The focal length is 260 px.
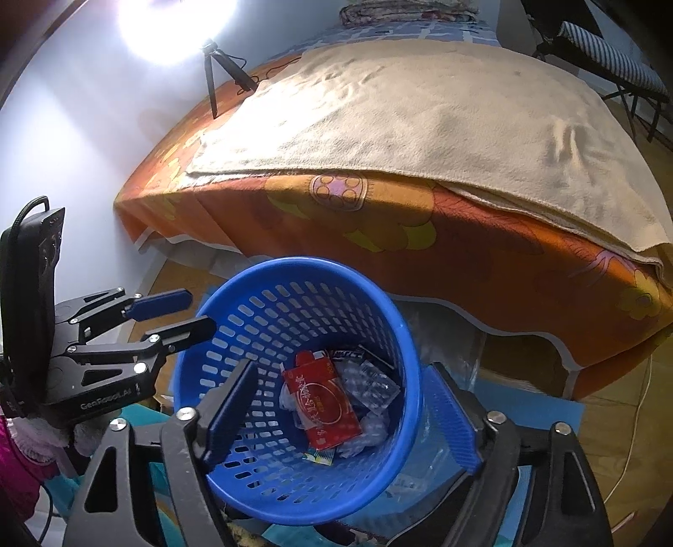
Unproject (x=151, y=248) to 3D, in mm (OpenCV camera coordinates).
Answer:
(-661, -159, 734)

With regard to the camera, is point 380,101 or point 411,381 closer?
point 411,381

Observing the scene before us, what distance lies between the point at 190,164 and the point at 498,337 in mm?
587

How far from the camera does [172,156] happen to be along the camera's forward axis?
1.416 ft

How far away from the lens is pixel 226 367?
0.995ft

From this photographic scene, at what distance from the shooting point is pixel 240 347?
31.9cm

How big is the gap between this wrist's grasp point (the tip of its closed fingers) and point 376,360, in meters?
0.302

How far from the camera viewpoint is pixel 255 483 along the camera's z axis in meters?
0.209

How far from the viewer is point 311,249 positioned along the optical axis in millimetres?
321

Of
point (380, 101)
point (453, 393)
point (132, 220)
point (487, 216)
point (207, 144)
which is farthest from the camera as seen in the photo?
point (132, 220)

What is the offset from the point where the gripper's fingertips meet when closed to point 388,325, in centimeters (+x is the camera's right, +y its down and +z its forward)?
(3.8, -1.1, 7.1)

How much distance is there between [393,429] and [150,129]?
1071 mm

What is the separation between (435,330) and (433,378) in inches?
13.37

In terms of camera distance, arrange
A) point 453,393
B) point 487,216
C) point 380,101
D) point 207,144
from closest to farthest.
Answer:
point 453,393 → point 487,216 → point 380,101 → point 207,144

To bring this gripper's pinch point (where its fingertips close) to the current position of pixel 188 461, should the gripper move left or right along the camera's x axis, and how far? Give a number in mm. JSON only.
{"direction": "left", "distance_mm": 42}

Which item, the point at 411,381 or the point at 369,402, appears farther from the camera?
the point at 369,402

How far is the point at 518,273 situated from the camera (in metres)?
0.179

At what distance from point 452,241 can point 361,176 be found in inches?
3.63

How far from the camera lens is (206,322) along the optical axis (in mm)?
164

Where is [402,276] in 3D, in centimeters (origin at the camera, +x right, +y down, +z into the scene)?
(7.2, -1.8, 28.3)

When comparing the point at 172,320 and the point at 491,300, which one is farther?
the point at 172,320

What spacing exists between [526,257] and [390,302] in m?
0.117

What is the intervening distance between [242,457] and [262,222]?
11.24 inches

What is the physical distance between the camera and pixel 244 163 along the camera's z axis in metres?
0.264

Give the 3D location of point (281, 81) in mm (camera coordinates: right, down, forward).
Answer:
(-105, -393, 355)

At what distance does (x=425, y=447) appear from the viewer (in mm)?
342

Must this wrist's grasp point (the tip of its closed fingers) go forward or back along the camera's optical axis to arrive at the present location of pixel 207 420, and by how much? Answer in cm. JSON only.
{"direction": "back", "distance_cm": 5.9}
